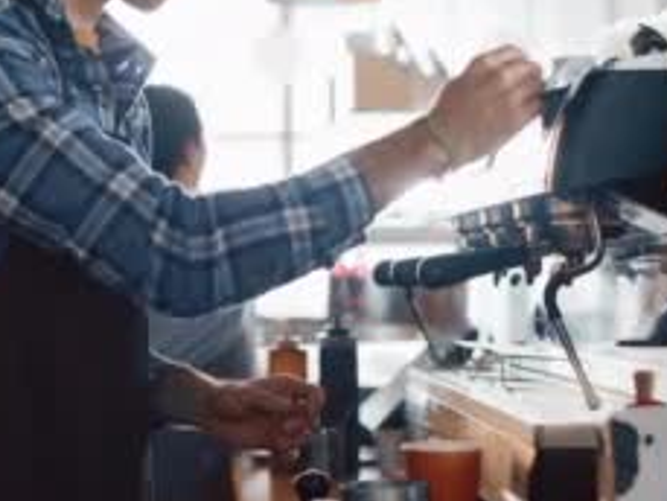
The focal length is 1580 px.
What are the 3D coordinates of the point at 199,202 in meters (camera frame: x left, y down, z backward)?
(0.13, -0.05, -1.56)

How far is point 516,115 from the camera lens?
1.57 m

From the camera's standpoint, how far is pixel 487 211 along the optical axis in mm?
2232

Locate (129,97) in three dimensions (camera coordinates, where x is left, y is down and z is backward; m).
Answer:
(0.24, -0.18, -1.88)

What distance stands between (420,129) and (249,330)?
2.18m

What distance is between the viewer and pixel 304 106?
9.14m

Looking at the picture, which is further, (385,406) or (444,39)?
(444,39)

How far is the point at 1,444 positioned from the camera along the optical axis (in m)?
1.61

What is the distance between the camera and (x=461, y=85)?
61.5 inches

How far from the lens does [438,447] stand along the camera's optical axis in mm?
1737

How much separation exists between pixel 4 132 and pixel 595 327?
124cm

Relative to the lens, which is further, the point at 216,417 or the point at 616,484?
the point at 216,417

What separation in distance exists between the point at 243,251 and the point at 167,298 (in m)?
0.09

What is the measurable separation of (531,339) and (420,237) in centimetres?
646

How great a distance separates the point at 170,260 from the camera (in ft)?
5.01

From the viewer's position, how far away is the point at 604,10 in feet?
30.7

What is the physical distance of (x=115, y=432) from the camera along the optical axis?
1.66m

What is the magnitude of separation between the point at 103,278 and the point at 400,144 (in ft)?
1.07

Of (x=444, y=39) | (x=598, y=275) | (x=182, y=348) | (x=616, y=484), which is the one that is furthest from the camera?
(x=444, y=39)

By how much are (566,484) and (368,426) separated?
1367 millimetres

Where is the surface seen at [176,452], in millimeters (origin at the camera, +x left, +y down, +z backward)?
(368, 474, -3675)

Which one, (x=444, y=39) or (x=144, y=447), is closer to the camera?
(x=144, y=447)

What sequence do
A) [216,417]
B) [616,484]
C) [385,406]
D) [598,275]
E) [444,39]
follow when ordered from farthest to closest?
[444,39] > [385,406] > [598,275] > [216,417] > [616,484]
